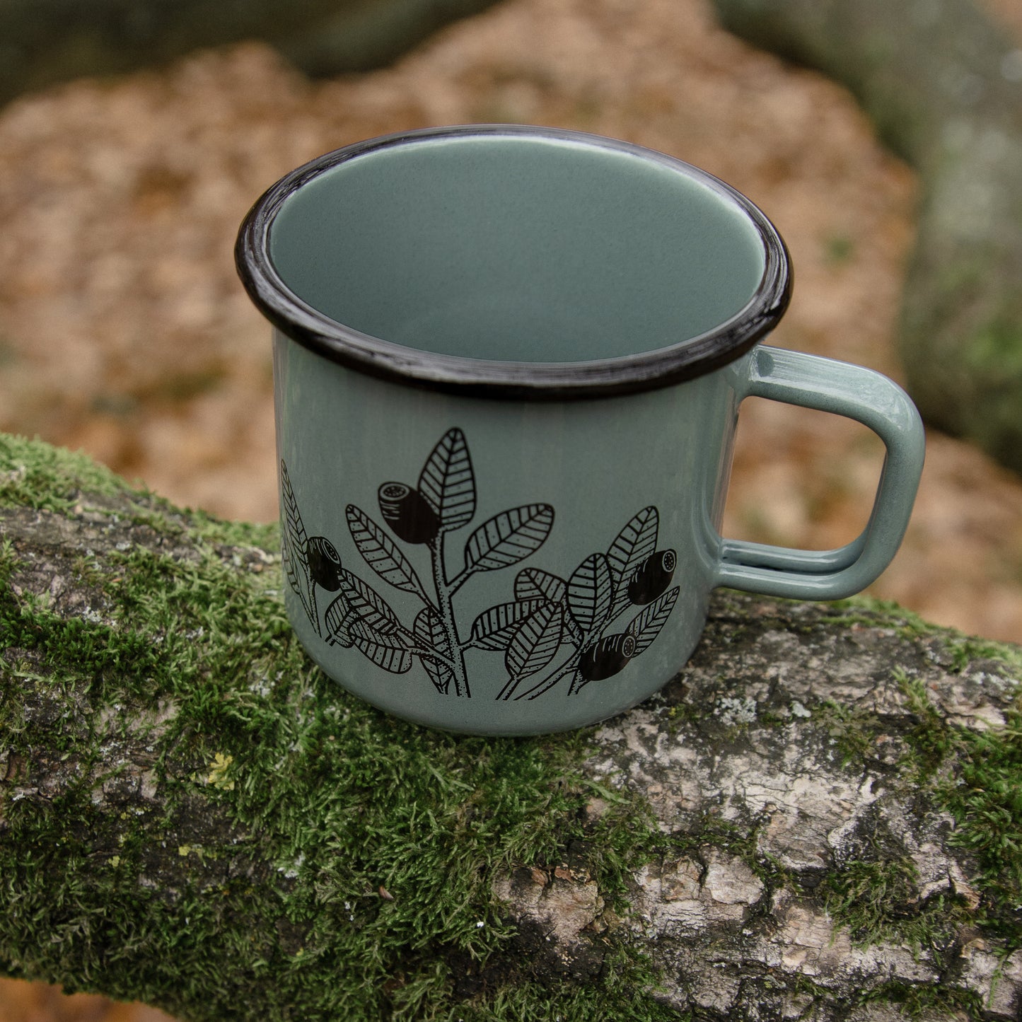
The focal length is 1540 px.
- nearer to lens (the mug handle seen at (890, 491) / the black rim edge seen at (508, 374)): the black rim edge
- the black rim edge seen at (508, 374) measured length: 79 mm
- distance the black rim edge seen at (508, 374) to the mug handle seen at (890, 491): 75 mm
